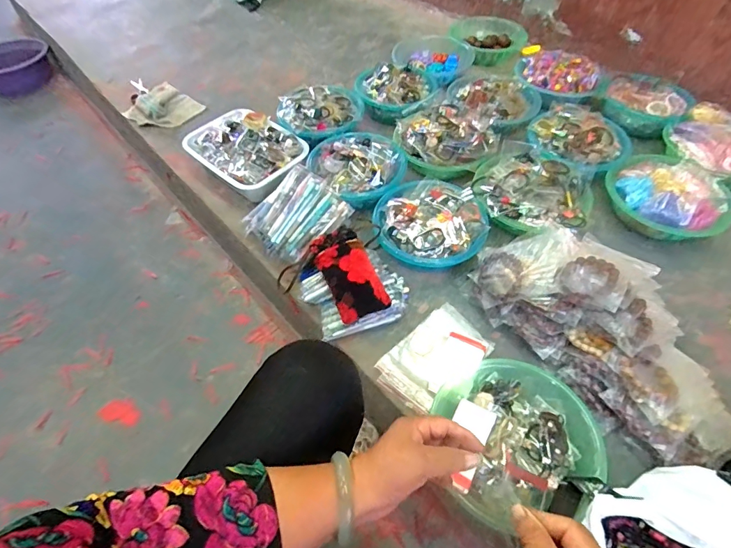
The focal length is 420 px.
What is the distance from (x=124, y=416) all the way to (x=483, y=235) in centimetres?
83.4

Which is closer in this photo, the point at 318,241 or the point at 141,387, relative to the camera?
the point at 318,241

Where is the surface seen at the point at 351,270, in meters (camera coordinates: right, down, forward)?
(-0.026, -0.006, 0.747)

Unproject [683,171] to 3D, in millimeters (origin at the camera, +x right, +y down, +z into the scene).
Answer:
(677, -219, 926)

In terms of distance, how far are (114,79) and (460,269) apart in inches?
47.86

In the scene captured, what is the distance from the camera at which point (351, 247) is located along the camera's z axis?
0.765 metres

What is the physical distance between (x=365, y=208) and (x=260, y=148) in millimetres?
292

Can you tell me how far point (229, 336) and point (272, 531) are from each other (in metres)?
0.722

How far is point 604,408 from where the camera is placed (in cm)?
68.4

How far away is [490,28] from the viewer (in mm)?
1363

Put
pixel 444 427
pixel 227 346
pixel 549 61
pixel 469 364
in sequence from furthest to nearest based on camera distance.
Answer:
1. pixel 549 61
2. pixel 227 346
3. pixel 469 364
4. pixel 444 427

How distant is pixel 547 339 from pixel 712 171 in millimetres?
603

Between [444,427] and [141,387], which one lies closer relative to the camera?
[444,427]

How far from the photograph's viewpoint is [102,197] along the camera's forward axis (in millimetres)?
1284

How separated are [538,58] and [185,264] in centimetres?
116.3

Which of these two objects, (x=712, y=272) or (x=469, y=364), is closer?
(x=469, y=364)

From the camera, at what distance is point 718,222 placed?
86.1 centimetres

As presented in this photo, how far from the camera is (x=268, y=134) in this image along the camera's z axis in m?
1.003

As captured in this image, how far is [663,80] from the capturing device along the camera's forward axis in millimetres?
1176

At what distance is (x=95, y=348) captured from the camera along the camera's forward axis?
0.957m

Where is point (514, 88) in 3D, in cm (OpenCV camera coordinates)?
(39.9, -50.3, 115.1)

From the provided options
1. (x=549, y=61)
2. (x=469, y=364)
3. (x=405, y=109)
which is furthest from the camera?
(x=549, y=61)

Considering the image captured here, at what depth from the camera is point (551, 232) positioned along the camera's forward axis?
30.65 inches
